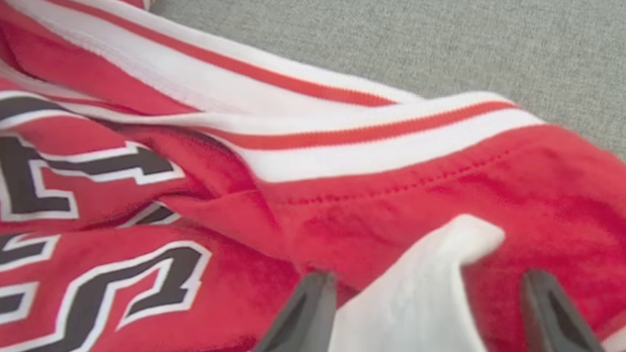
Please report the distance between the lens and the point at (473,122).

about 11.9 cm

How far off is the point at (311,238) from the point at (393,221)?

about 2.2 cm

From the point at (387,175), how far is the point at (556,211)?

about 4.1 cm

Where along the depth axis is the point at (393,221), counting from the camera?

about 11.8 cm

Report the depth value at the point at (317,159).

about 13.0 cm

